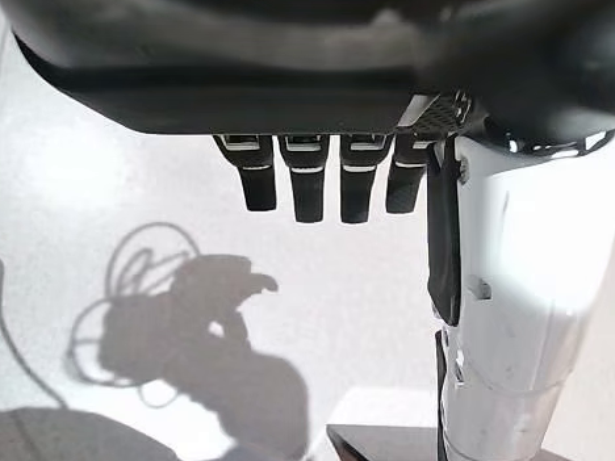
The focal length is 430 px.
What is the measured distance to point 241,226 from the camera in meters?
0.59

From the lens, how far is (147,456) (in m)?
0.47

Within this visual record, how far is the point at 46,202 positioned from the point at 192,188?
0.17 m

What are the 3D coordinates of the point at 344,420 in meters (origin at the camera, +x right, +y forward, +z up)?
(0.048, 0.535, -0.244)

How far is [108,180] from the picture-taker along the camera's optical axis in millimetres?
563

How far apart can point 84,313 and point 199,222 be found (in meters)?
0.17

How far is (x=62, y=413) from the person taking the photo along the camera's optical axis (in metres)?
0.47

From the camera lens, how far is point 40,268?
50.9cm

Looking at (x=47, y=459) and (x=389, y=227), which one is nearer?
(x=47, y=459)

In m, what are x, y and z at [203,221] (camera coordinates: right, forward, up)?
(-0.137, 0.575, 0.011)

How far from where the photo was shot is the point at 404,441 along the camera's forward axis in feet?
1.61

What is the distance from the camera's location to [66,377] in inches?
18.79

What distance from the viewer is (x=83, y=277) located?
0.52 metres

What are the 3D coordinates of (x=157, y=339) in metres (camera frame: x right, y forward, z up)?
(-0.177, 0.512, -0.129)

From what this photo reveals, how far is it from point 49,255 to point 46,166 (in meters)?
0.12

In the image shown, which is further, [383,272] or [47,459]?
[383,272]

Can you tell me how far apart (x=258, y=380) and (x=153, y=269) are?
188 millimetres

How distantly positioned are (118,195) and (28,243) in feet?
0.37

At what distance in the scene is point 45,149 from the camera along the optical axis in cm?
55.8

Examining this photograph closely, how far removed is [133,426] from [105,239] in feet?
0.72
